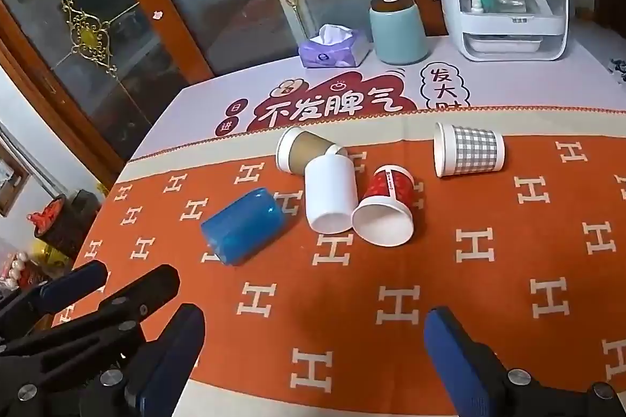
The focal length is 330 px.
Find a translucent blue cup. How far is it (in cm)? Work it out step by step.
Position in the image: (250, 222)
Edge pixels: (211, 248), (278, 205)
Apparent span = sqrt((278 - 211)^2 + (248 - 205)^2) = 80 px
Real span ≈ 10.6 cm
Distance = focal length * real span / apparent span = 330 * 10.6 / 80 = 43.7 cm
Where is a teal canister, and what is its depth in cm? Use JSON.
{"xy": [396, 21], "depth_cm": 53.6}
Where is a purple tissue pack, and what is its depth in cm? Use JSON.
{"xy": [340, 45], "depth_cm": 64.2}
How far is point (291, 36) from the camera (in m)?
0.789
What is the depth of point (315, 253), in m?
0.419
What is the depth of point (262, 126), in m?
0.628
